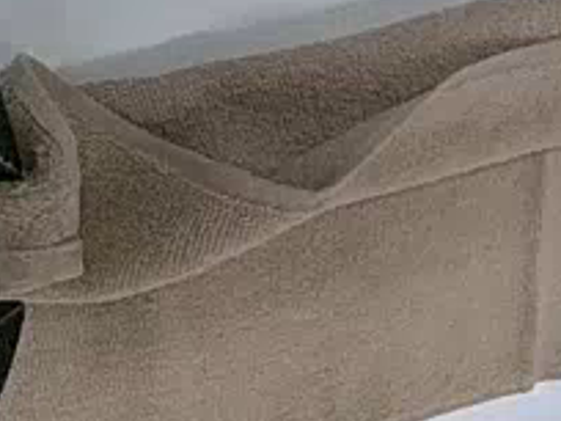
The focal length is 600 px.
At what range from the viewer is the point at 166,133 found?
0.231m

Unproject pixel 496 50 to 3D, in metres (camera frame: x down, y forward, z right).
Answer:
(-0.070, 0.274, 0.094)

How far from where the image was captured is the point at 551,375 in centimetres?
33.8

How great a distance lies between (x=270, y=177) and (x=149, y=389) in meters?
0.108

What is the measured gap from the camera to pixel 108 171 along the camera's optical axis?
225mm

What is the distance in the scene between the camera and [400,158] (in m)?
0.271

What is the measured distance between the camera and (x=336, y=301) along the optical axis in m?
0.281

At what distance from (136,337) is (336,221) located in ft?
0.334

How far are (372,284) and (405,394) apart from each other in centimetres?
6.7

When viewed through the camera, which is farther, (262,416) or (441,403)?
(441,403)

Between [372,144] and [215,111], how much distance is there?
0.221ft

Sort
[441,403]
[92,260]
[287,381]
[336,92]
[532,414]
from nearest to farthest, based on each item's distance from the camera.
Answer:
[92,260] < [336,92] < [287,381] < [441,403] < [532,414]

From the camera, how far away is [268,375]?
277mm

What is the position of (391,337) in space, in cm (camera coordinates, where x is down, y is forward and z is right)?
(6.2, 29.7, 5.4)

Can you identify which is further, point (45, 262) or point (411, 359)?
point (411, 359)

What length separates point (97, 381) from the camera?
248mm

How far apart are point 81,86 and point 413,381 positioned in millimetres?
215

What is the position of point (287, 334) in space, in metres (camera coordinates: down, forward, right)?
(0.057, 0.275, 0.003)

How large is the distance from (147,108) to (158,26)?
0.103 feet

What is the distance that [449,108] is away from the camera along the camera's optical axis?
0.894 ft

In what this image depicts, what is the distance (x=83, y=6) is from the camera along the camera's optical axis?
8.46 inches

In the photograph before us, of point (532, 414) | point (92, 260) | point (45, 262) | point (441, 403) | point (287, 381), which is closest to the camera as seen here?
point (45, 262)

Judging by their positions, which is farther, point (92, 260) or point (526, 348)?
point (526, 348)
